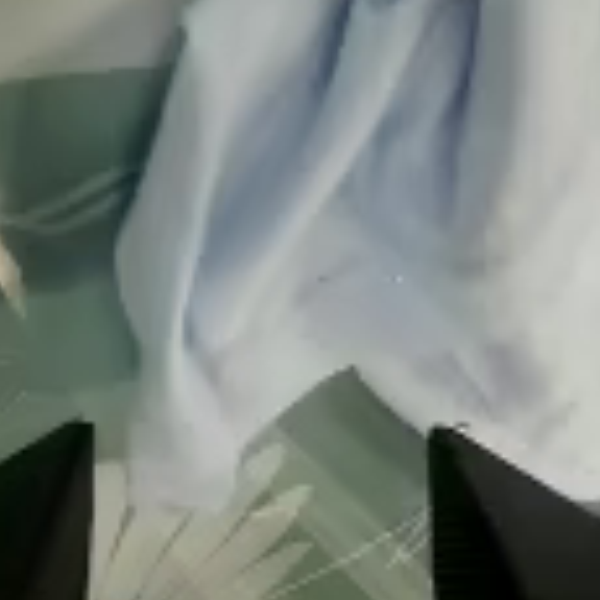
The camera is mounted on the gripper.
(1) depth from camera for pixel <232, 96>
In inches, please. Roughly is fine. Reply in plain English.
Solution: The z-distance from the camera to pixel <232, 96> is 7 inches.
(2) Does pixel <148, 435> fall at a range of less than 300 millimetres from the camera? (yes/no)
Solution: Yes.
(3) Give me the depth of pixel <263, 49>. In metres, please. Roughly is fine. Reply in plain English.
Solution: Pixel <263, 49> is at a depth of 0.18 metres.
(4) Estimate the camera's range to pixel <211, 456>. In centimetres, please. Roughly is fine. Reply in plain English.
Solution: Pixel <211, 456> has a depth from the camera of 22 centimetres.
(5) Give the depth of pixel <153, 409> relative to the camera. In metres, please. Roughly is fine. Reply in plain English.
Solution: The estimated depth of pixel <153, 409> from the camera is 0.21 metres.
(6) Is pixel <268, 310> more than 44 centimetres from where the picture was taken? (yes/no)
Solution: No.
